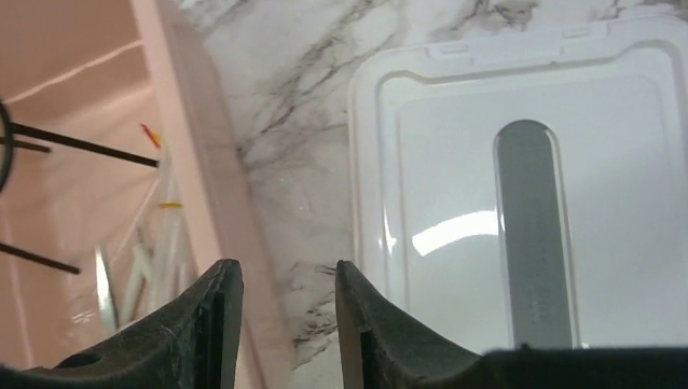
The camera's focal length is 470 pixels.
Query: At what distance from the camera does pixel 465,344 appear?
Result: ~287 mm
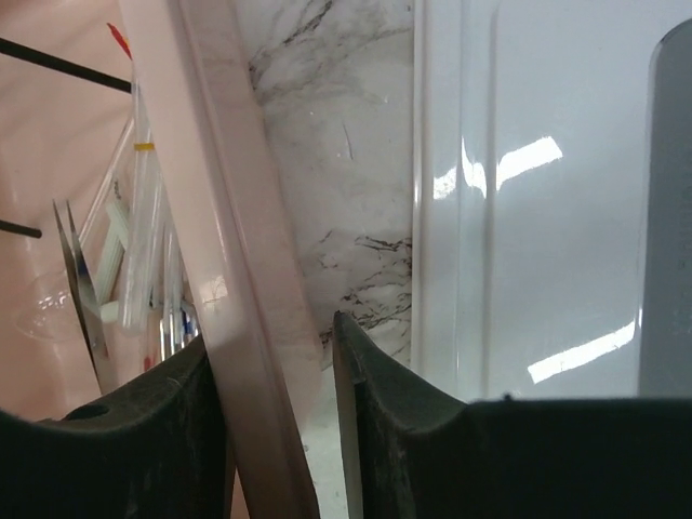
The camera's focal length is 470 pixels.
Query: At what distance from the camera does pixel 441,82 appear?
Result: ~223 mm
